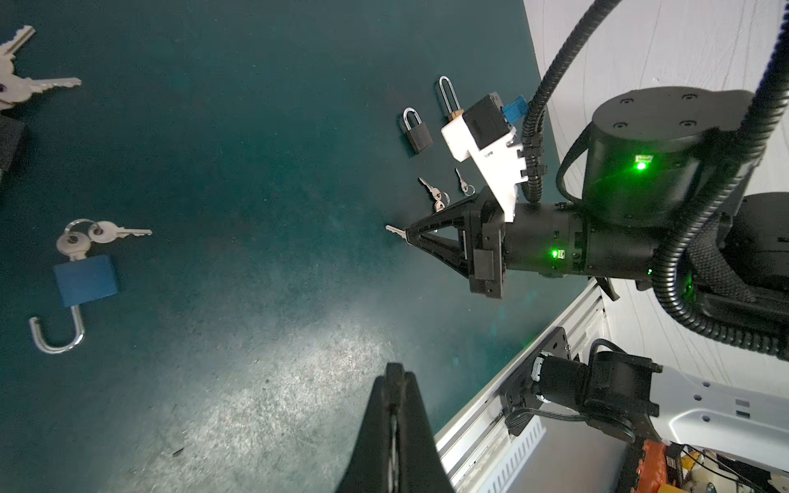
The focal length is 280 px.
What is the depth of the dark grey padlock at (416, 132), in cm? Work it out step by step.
Actual span ≈ 5.3 cm
Edge pixels: (405, 109), (425, 149)
Span in the image = sqrt((425 - 405)^2 + (149 - 109)^2) = 45 px
Depth = focal length * actual span / span in the image = 280 * 5.3 / 45 = 33.0 cm
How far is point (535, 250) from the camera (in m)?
0.21
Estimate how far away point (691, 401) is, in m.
0.30
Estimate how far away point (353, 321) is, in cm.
27.6
